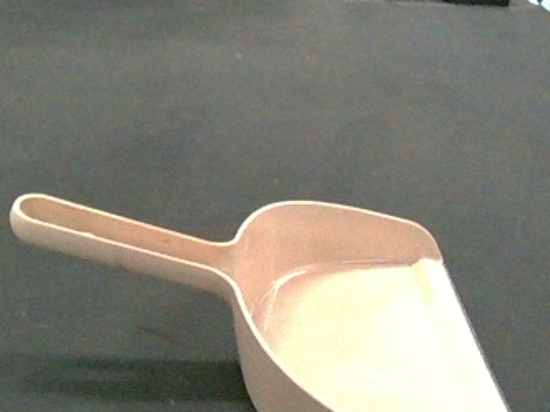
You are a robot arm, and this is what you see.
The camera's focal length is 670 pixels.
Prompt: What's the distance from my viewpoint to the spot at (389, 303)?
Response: About 47.1 cm from the camera.

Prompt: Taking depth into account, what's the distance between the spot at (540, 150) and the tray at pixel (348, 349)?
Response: I'd say 46.8 cm.

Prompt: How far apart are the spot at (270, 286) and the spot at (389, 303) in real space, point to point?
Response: Around 8.4 cm, point to point.

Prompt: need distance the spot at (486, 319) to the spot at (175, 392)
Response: 22.7 cm or so.

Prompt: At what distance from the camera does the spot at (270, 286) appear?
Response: 46.3 cm or so.

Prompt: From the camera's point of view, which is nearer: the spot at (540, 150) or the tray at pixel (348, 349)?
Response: The tray at pixel (348, 349), I think.

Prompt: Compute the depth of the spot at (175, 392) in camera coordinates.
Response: Somewhere near 38.1 cm.

